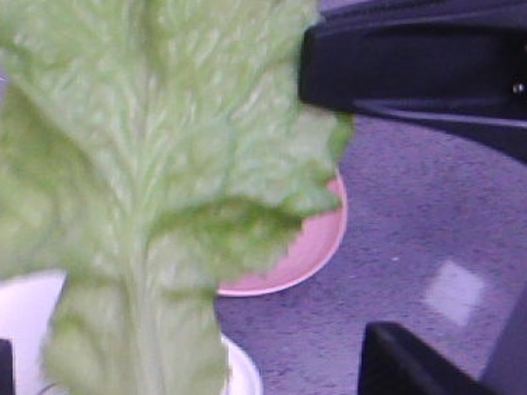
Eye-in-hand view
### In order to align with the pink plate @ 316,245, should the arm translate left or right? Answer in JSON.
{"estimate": "right"}

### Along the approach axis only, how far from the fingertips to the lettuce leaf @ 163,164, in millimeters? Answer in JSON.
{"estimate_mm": 85}

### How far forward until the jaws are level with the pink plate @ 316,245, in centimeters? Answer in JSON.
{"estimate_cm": 39}

